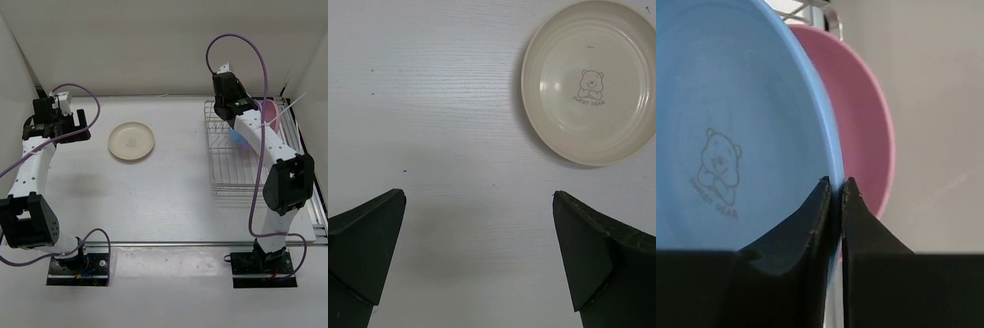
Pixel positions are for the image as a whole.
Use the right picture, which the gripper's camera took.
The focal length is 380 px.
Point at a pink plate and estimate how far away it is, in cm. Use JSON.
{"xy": [868, 128], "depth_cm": 27.4}
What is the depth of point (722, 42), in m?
0.170
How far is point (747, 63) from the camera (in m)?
0.169
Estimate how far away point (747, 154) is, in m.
0.178
